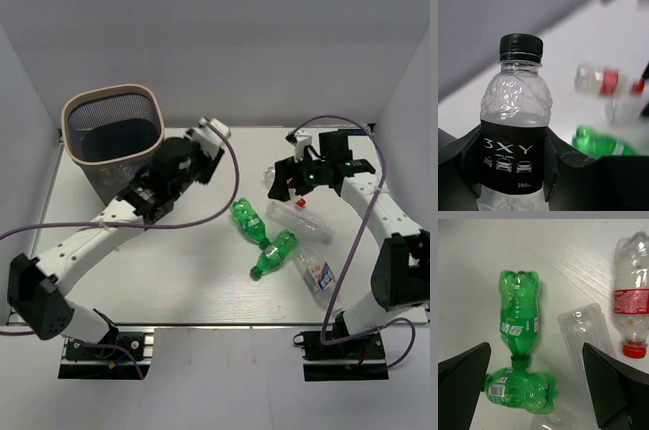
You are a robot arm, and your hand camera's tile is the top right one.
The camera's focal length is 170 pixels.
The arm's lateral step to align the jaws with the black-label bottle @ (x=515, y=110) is 0.002 meters to the right.
